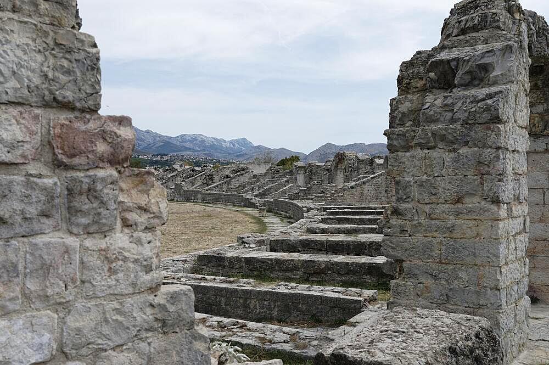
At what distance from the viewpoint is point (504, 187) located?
15.2 ft

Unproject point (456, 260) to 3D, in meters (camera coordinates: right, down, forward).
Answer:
(1.71, 0.73, 4.84)

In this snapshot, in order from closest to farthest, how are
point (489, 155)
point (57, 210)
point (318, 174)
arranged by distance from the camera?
point (57, 210)
point (489, 155)
point (318, 174)

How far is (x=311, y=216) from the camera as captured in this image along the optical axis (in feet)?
59.5

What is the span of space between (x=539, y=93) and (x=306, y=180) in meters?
29.0

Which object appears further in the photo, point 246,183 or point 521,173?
point 246,183

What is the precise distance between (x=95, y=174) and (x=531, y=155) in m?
6.96

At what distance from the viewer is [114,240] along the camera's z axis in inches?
89.1

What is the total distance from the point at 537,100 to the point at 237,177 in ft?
124

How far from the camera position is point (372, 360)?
120 inches

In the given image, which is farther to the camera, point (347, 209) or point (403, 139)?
point (347, 209)

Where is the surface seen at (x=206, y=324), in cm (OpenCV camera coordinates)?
(-86, 181, 655)

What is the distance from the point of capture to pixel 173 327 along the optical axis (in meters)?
2.45

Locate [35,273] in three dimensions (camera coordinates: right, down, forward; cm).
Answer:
(-94, 36, 202)

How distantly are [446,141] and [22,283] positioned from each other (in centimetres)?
397

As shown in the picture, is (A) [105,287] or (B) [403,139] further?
(B) [403,139]

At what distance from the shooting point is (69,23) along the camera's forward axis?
2182mm

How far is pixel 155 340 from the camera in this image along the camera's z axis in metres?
2.38

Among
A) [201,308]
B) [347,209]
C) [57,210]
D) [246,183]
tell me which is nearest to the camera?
[57,210]

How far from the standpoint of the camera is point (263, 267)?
32.2 ft

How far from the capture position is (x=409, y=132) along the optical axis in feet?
16.9

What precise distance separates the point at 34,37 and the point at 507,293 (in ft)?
14.6

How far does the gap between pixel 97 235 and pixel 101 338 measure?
433 millimetres
